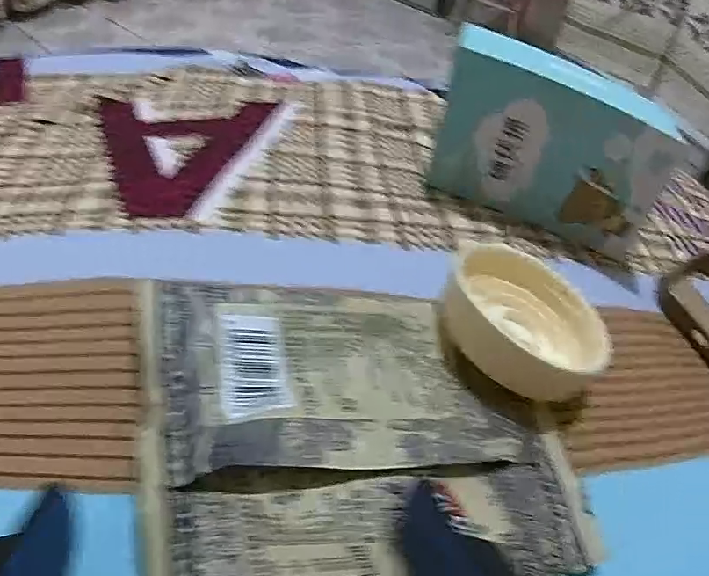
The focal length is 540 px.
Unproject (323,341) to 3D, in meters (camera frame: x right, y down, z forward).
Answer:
(-0.009, 0.015, 0.155)

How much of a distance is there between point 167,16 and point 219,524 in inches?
81.95

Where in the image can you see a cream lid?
(525,332)

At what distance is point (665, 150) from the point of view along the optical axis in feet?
0.668

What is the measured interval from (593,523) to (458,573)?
79 mm

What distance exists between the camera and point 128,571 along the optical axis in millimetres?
101

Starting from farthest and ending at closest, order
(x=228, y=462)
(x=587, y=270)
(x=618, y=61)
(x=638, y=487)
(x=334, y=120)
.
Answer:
(x=618, y=61)
(x=334, y=120)
(x=587, y=270)
(x=638, y=487)
(x=228, y=462)

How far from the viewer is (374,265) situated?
19.4 cm

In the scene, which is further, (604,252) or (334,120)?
(334,120)

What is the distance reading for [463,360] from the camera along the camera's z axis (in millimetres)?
170

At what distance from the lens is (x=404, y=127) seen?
11.13 inches

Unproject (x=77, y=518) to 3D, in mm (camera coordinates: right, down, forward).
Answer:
(-63, 53, 105)

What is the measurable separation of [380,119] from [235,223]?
125mm

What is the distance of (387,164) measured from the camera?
25.2 cm

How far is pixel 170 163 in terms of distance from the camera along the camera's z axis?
21.3 centimetres

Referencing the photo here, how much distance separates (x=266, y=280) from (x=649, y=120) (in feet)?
0.584

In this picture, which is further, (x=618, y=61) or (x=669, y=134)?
(x=618, y=61)

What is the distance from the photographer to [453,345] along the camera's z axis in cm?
17.4
